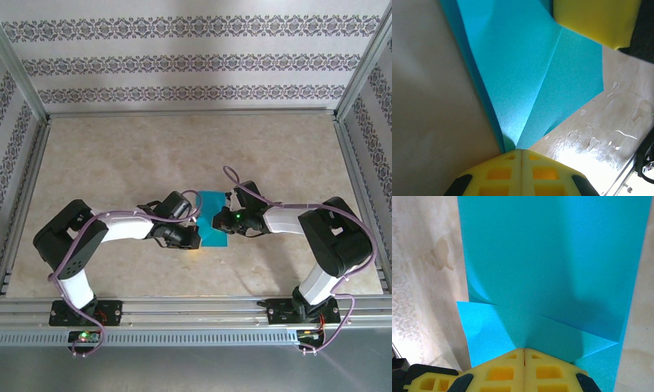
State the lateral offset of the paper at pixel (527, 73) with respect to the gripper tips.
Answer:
Right: 0.3 centimetres
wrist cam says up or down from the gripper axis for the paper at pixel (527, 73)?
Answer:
Up
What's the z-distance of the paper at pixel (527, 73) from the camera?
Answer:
8.1 centimetres
